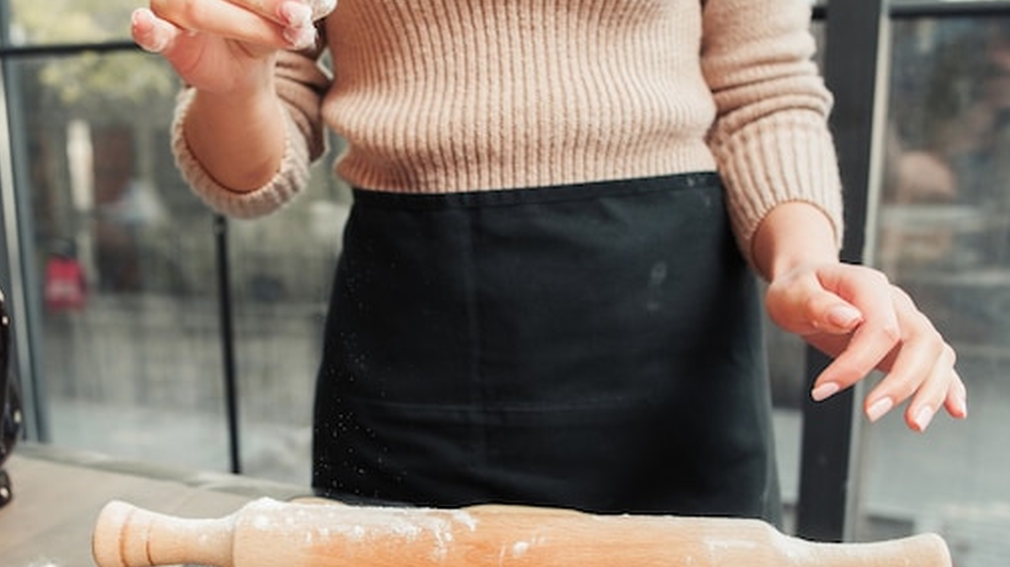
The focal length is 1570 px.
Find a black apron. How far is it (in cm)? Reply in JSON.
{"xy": [546, 353], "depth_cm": 108.7}
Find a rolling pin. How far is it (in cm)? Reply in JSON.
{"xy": [522, 553], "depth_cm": 86.9}
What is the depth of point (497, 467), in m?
1.089
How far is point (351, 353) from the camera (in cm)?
112.8
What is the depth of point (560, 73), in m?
1.079
